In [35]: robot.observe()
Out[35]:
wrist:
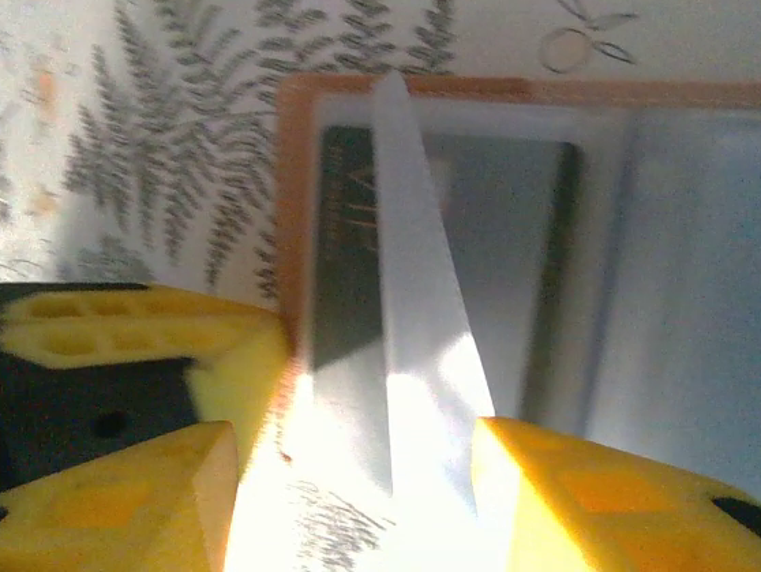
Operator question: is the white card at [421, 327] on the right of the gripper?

yes

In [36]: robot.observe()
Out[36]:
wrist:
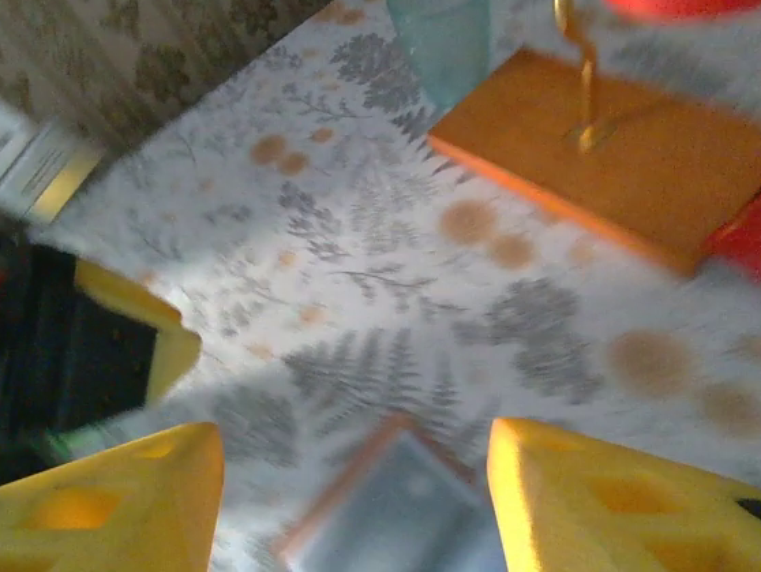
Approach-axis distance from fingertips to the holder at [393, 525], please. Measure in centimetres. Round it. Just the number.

12

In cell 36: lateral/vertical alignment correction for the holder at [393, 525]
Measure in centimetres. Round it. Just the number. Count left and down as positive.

-2, 18

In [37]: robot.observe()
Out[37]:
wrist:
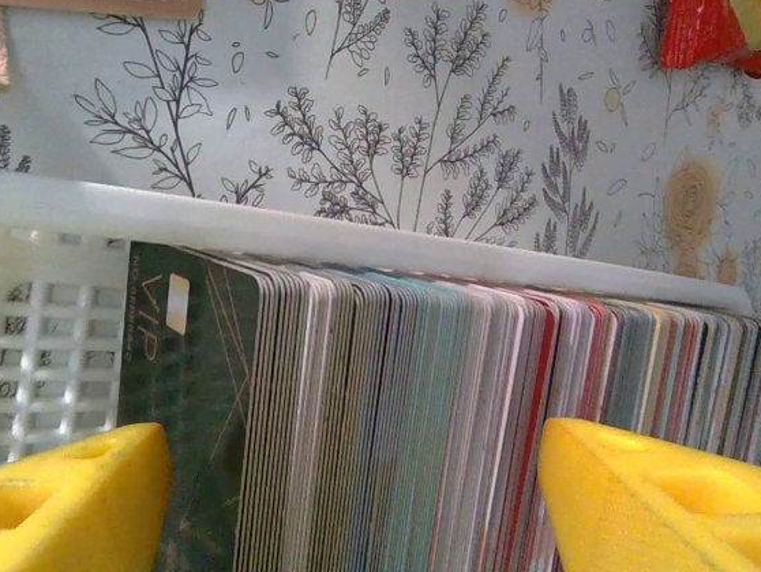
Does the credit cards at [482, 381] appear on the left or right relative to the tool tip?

right

